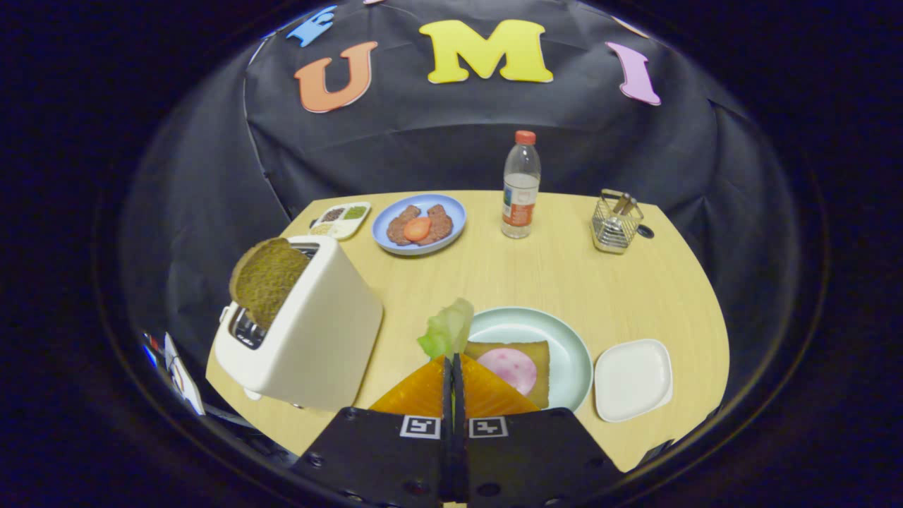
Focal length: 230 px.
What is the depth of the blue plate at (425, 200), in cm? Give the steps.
Physical size: about 21.5 cm
Edges: (374, 238), (466, 211)
Size in pixels = sqrt((466 - 374)^2 + (238 - 211)^2) = 96 px
Distance from the camera = focal length * physical size / size in pixels = 230 * 21.5 / 96 = 51.5 cm
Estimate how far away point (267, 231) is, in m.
0.666
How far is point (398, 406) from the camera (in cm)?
7.7
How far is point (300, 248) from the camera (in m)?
0.230
